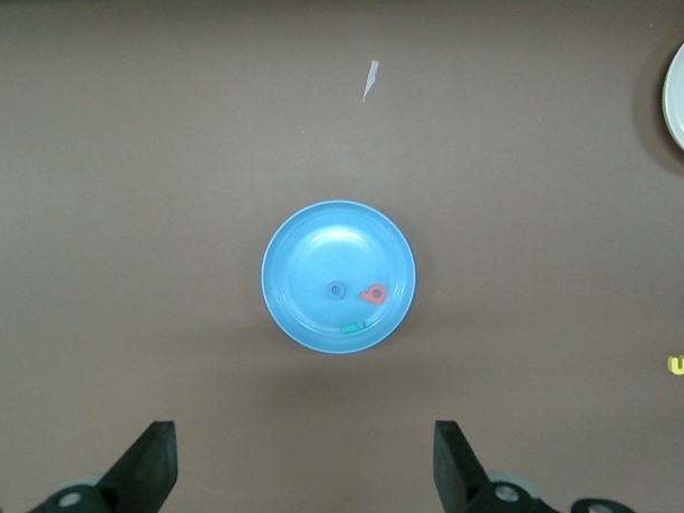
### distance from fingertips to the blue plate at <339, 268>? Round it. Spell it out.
Seventeen inches

